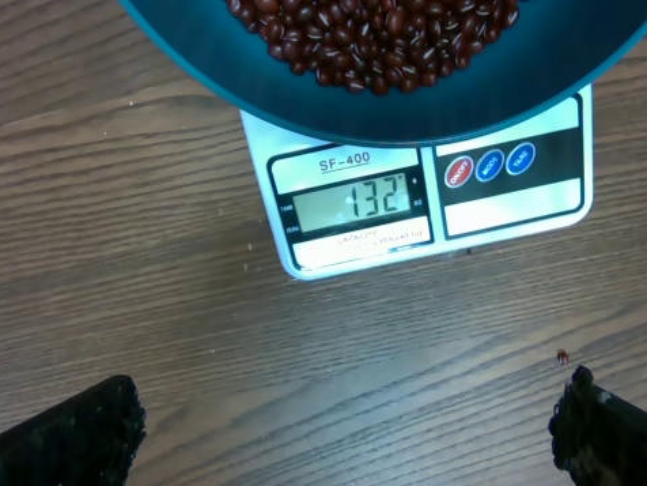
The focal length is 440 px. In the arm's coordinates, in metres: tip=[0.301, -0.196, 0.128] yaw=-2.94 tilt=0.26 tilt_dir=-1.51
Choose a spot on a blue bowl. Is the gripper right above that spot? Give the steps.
Blue bowl: at (571, 36)
Going straight down, the gripper lands at: (347, 265)
Gap right in the image: about 0.070 m
Gap up in the image: about 0.090 m
Image right, in the arm's axes = (cos(yaw), sin(yaw)) = (cos(-2.94), sin(-2.94)) = (-0.980, -0.200)
Image up, in the arm's axes = (-sin(yaw), cos(yaw)) = (0.200, -0.980)
Move = gap right * image right + gap up * image up = 0.070 * (-0.980, -0.200) + 0.090 * (0.200, -0.980) = (-0.051, -0.102) m
Goal = tip + move = (0.301, -0.196) + (-0.051, -0.102) = (0.250, -0.298) m
Length of the move = sqrt((-0.051)^2 + (-0.102)^2) = 0.114 m
Lined up (within 0.02 m)? 0.114 >= 0.02, so no
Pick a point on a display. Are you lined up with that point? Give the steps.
Display: at (373, 198)
Going straight down, the gripper lands at: (347, 265)
Gap right in the image: about 0.012 m
Gap up in the image: about 0.033 m
Image right, in the arm's axes = (cos(yaw), sin(yaw)) = (cos(-2.94), sin(-2.94)) = (-0.980, -0.200)
Image up, in the arm's axes = (-sin(yaw), cos(yaw)) = (0.200, -0.980)
Move = gap right * image right + gap up * image up = 0.012 * (-0.980, -0.200) + 0.033 * (0.200, -0.980) = (-0.005, -0.035) m
Goal = tip + move = (0.301, -0.196) + (-0.005, -0.035) = (0.296, -0.231) m
Length of the move = sqrt((-0.005)^2 + (-0.035)^2) = 0.035 m
Lined up (within 0.02 m)? 0.035 >= 0.02, so no
